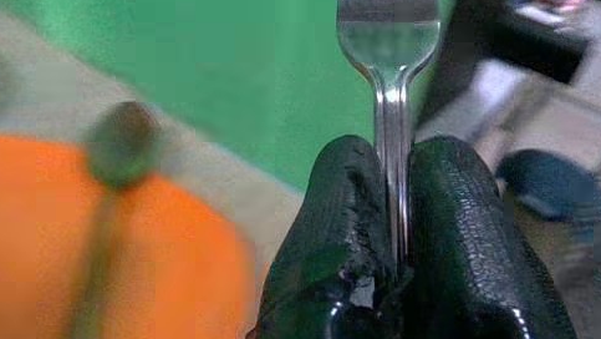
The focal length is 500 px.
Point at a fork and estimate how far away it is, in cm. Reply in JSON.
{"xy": [388, 21], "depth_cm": 11.5}
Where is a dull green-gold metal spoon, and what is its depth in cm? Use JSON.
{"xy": [123, 141], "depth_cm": 31.0}
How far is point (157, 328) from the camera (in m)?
0.234
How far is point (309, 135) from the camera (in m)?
0.292
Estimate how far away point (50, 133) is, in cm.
34.3
